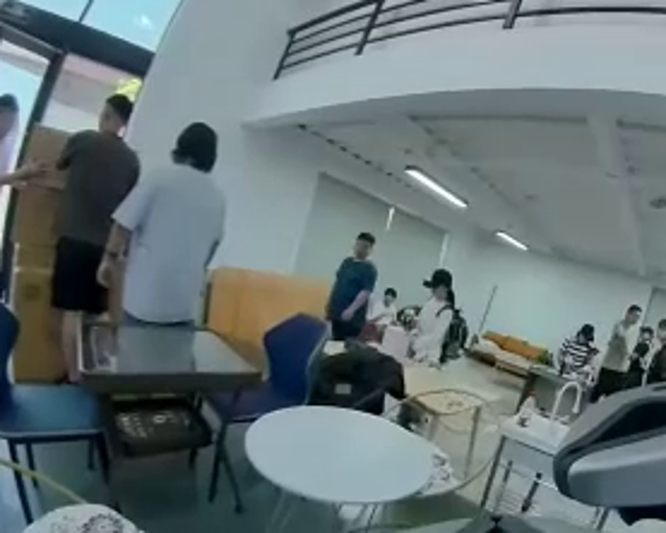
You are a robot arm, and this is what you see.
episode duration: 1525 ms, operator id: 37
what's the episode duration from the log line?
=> 1525 ms
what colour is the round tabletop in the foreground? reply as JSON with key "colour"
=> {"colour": "white"}
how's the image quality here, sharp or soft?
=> It's soft and low-res, with little fine detail visible.
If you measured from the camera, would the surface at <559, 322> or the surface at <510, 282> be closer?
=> the surface at <559, 322>
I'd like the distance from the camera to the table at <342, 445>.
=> 0.96 m
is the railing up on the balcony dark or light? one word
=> Dark
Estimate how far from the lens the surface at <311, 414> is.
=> 1.12 m
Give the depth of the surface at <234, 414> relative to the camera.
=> 1.50 m
